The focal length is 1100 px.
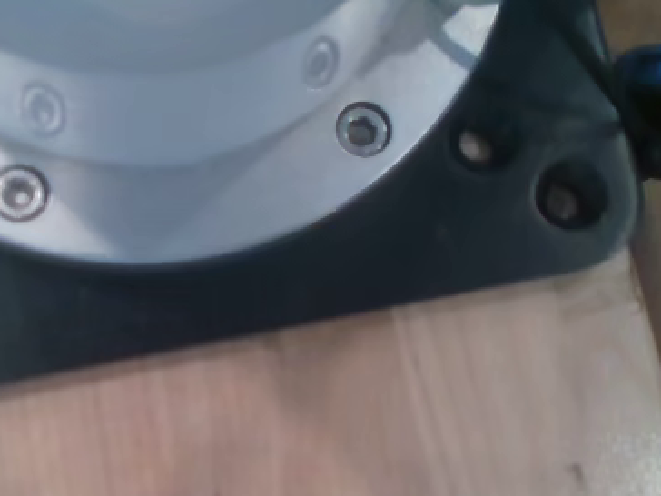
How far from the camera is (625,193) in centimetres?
19.4

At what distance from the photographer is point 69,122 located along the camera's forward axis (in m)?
0.157

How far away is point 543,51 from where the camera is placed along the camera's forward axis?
196 millimetres

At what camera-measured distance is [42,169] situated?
0.554 feet

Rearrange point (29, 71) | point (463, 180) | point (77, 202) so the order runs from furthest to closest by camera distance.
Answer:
point (463, 180) → point (77, 202) → point (29, 71)

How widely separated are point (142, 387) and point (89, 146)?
0.042m

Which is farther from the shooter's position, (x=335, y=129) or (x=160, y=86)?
(x=335, y=129)

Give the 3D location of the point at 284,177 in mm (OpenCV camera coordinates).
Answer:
(-7, -11, 174)

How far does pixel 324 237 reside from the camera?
0.184 m

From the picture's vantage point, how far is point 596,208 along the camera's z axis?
0.636ft

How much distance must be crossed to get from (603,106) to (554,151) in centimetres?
1.2

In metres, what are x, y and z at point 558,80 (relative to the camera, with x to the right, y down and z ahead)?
(0.039, -0.029, 0.196)

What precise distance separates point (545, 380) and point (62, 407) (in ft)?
0.266

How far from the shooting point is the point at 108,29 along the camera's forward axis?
127mm

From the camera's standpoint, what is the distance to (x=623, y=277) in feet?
0.641

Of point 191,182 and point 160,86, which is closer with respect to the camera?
point 160,86

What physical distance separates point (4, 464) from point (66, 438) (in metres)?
0.011

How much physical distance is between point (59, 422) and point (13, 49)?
68 millimetres

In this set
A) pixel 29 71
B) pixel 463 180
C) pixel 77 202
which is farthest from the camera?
pixel 463 180

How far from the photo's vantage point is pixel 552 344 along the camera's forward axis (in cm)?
19.1

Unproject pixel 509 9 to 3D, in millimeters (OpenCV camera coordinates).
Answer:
(31, -41, 197)

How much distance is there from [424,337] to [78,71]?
78mm
